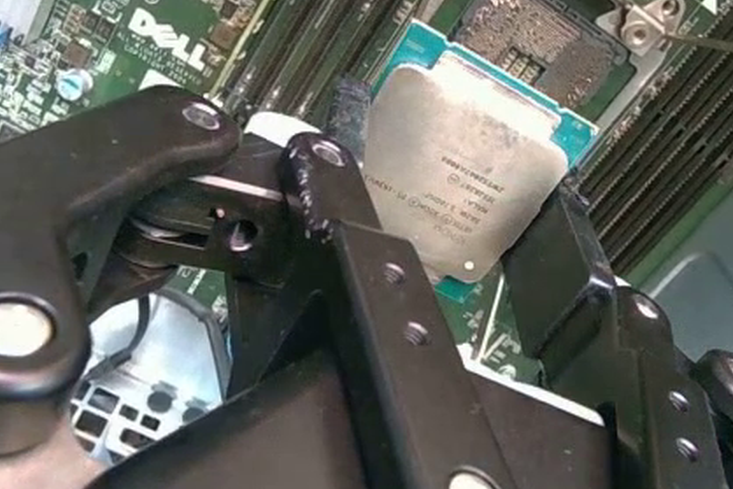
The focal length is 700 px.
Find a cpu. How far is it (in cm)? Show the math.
Location: (477, 179)
Edge pixels: (368, 112), (535, 213)
Apparent span = √((535 − 368)² + (213 − 112)²) = 195 px
True span ≈ 4.2 cm
Distance from the camera = focal length × true span ÷ apparent span = 700 × 4.2 ÷ 195 = 15.1 cm
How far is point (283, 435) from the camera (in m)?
0.066
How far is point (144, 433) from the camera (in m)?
0.295
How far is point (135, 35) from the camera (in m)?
0.227
